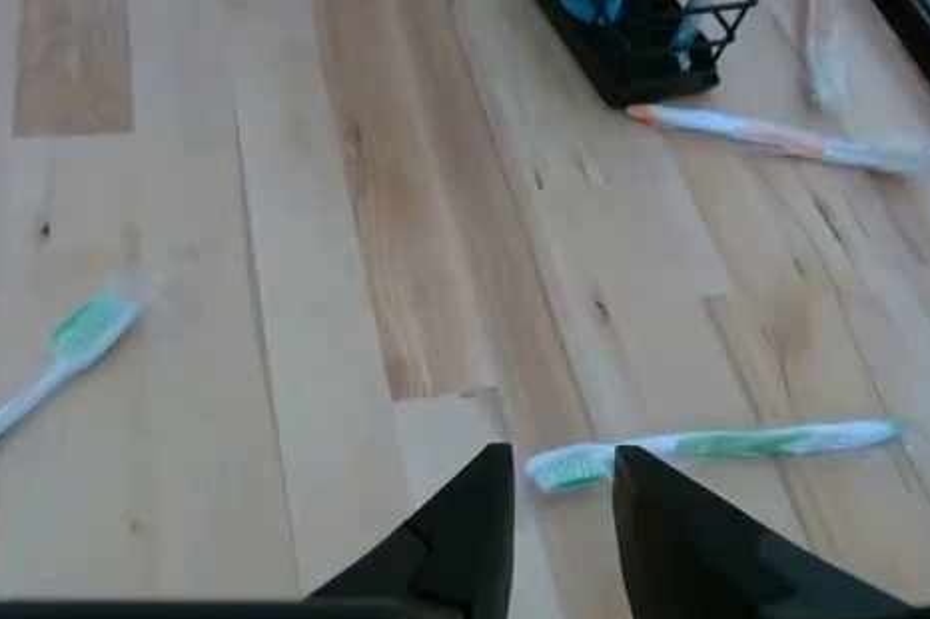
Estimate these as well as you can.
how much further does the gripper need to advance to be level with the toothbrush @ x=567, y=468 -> 0.119 metres
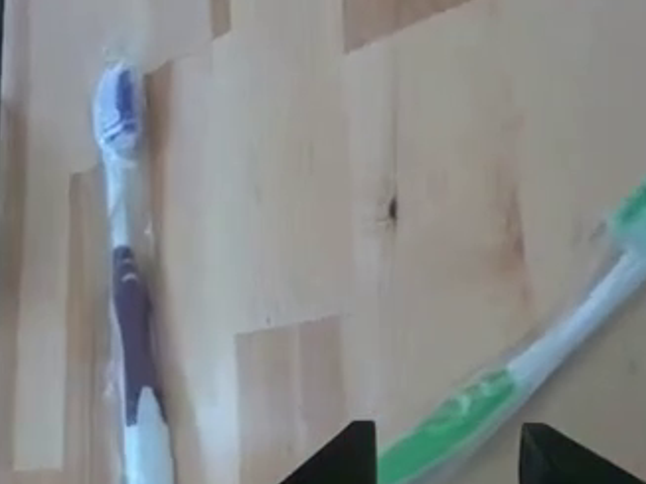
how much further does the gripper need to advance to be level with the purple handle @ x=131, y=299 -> 0.100 metres
